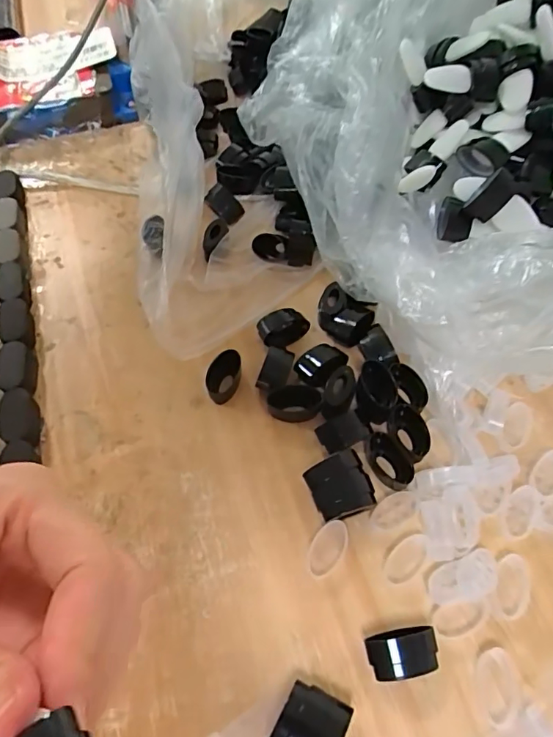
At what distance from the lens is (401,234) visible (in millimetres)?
312

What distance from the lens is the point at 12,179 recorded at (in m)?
0.428

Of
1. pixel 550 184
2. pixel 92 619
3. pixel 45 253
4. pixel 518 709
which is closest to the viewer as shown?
pixel 92 619

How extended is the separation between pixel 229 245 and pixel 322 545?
0.228m

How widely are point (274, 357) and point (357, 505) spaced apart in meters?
0.110

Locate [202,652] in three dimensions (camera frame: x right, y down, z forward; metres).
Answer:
(-0.038, 0.144, 0.254)

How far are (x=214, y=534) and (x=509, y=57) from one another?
39.3 cm

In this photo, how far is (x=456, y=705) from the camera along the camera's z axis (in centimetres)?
24.1

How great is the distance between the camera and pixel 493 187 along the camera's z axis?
0.328 m

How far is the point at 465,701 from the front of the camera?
0.794ft

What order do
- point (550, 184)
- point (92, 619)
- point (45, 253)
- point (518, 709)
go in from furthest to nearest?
point (45, 253) > point (550, 184) > point (518, 709) > point (92, 619)

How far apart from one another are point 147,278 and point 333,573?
0.800 ft

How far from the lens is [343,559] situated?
27.7 cm

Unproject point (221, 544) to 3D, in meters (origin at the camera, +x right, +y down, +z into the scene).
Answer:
(-0.031, 0.099, 0.282)

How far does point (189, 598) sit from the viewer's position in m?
0.268

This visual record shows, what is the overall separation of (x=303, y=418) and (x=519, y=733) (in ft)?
0.620

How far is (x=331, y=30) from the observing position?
0.404m

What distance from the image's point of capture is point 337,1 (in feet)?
1.302

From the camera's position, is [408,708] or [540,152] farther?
[540,152]

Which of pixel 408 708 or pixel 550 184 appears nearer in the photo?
pixel 408 708

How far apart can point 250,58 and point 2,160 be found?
26.7 cm

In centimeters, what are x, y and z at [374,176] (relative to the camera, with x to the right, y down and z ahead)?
(6.0, -11.7, 30.4)

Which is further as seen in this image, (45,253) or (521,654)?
(45,253)
